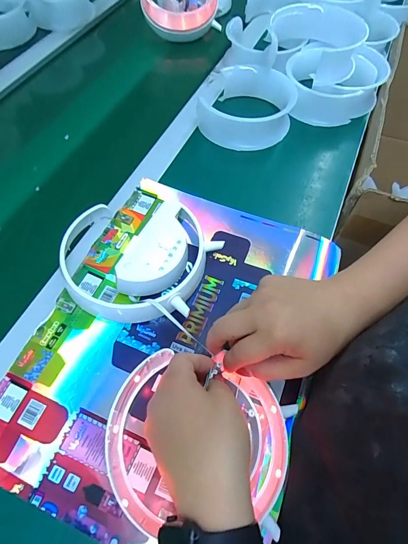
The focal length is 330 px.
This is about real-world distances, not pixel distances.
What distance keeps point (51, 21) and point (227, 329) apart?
2.477 ft

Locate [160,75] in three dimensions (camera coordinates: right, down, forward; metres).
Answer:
(-0.093, -0.418, 0.700)

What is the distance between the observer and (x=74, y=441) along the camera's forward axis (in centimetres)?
29.8

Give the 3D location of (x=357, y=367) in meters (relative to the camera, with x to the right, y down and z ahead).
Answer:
(0.105, 0.065, 0.224)

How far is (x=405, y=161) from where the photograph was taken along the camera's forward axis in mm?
867

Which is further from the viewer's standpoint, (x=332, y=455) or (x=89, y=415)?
(x=89, y=415)

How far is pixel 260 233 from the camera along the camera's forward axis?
1.383 feet

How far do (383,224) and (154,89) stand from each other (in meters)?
0.54

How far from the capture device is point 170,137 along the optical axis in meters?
0.54

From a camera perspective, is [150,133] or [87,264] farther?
[150,133]

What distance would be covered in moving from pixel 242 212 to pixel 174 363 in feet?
0.77

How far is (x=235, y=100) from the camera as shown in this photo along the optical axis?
22.34 inches

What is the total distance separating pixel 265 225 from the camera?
16.81 inches

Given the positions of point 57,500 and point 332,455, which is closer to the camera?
point 332,455

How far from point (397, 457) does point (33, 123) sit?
0.78 meters

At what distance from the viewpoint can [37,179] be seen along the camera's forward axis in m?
0.48

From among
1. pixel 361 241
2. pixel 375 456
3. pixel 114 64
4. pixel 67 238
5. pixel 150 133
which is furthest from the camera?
pixel 114 64

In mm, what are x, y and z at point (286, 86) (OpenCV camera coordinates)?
(131, -293, 520)

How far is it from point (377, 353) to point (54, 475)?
281 mm

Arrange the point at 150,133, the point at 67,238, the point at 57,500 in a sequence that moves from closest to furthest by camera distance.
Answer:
the point at 57,500
the point at 67,238
the point at 150,133

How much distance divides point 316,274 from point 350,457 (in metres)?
0.24

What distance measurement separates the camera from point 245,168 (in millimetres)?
488

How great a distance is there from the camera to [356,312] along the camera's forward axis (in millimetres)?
271
